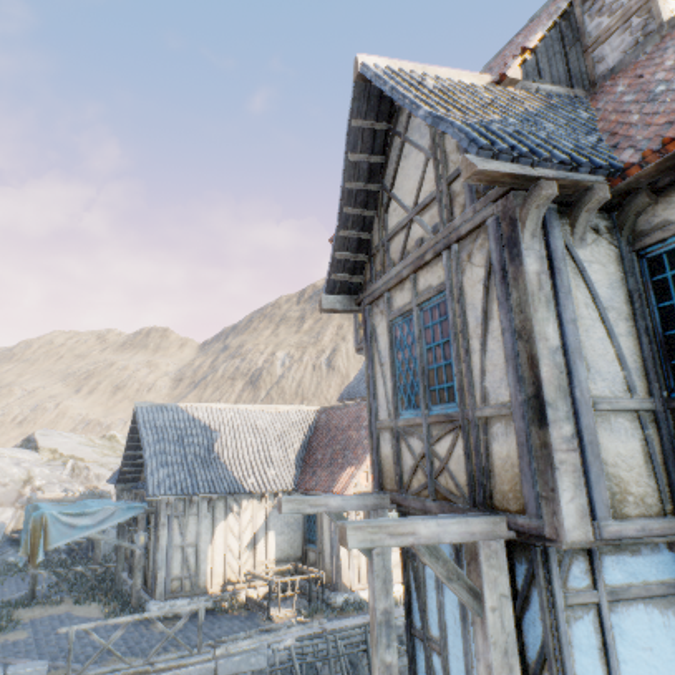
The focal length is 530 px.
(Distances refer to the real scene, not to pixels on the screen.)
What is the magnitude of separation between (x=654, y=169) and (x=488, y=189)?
4.54 feet

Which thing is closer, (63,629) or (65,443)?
(63,629)

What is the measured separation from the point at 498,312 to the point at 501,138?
63.8 inches

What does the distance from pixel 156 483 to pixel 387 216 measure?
42.5 feet

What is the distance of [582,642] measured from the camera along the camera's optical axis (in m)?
4.91

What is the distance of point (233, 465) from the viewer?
750 inches

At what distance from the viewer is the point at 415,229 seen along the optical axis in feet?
22.9

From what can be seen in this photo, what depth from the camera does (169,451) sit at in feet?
60.0

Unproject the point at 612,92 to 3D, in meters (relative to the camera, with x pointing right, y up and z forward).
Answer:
(3.73, 3.37, 7.21)

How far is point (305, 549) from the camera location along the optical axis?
1937 centimetres

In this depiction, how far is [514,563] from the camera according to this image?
5344mm

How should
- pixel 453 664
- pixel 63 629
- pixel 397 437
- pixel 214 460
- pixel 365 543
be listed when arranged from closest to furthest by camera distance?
pixel 365 543 < pixel 453 664 < pixel 397 437 < pixel 63 629 < pixel 214 460

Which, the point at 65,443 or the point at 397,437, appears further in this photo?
the point at 65,443

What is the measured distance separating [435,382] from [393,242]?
227 cm

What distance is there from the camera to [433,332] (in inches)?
254

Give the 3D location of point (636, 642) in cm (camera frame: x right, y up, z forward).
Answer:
(254, -258, 507)

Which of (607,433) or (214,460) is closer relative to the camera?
(607,433)

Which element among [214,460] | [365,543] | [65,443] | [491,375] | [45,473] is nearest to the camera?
[365,543]

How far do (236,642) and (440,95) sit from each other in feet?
43.4

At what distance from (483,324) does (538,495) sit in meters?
1.62

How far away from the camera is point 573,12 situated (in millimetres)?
8999

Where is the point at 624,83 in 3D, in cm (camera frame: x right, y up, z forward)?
(379, 340, 702)

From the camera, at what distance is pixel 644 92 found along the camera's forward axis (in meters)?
6.00
